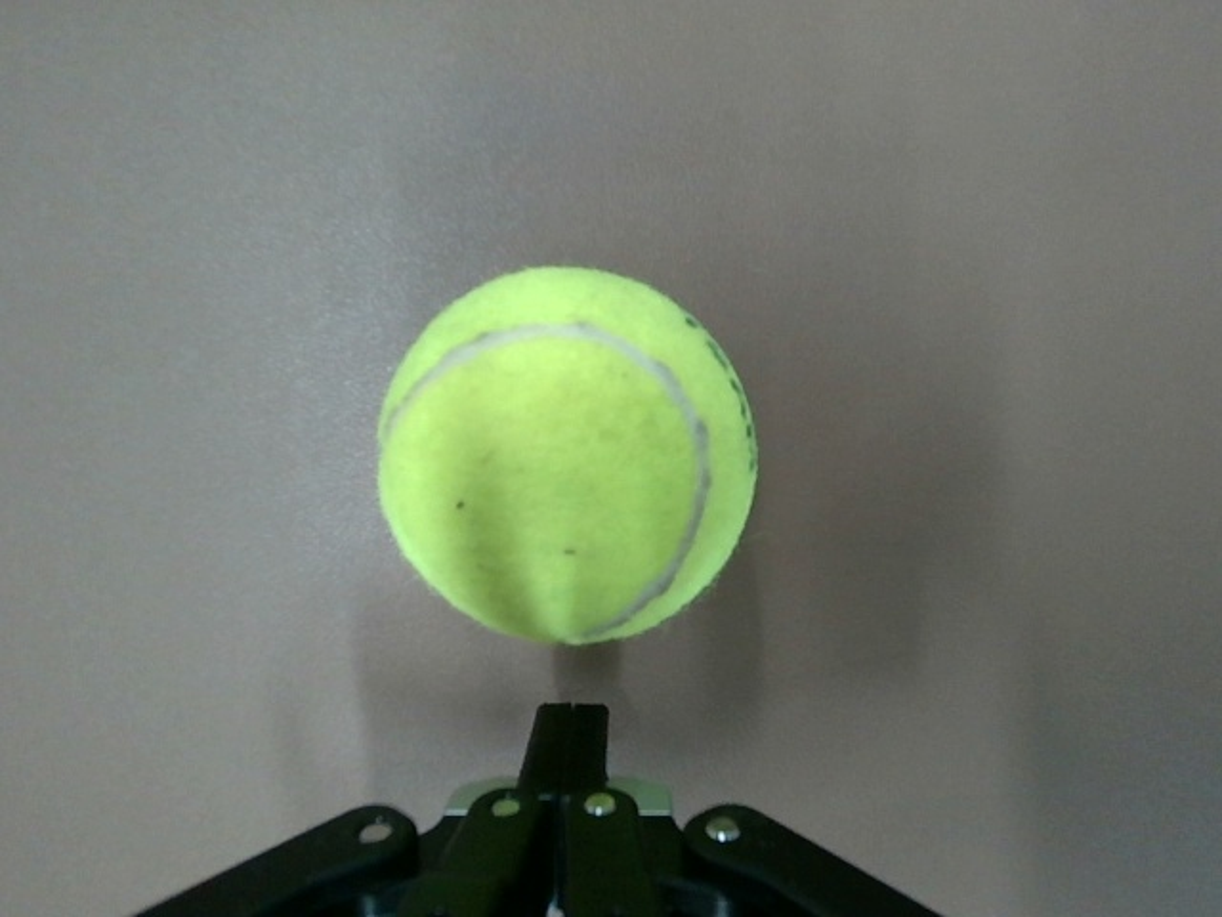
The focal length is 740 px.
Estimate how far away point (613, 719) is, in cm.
16.9
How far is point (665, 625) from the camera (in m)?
0.168
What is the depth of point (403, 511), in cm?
11.7
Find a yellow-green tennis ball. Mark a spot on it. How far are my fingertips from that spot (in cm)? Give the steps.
Where the fingertips would meet: pixel (570, 746), depth ≈ 16.4 cm
Yellow-green tennis ball: pixel (566, 469), depth ≈ 10.8 cm
Forward = object depth − fingertip depth = 10.8 − 16.4 = -5.6 cm
Right of the fingertips ≈ 0.3 cm
Down from the fingertips ≈ -6.2 cm
Distance = √(forward² + right² + down²) = √((-5.6)² + 0.3² + (-6.2)²) = 8.4 cm
